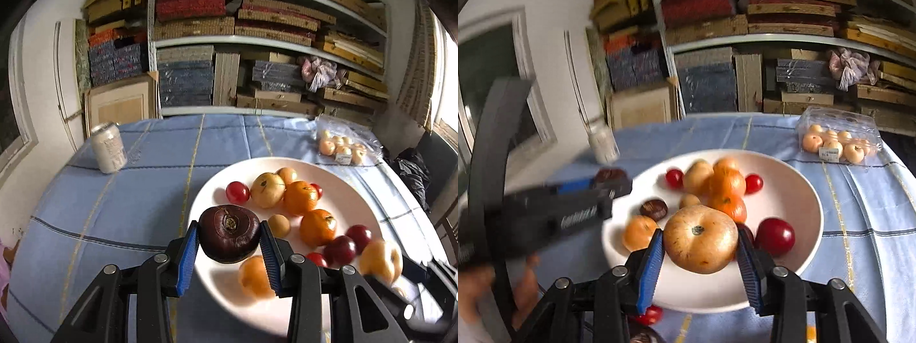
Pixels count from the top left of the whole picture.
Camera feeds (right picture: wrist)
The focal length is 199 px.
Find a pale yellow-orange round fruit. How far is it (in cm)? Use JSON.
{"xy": [700, 239], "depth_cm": 10.7}
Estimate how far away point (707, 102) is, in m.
1.29
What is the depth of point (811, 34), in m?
0.76
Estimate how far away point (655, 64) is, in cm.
125.7
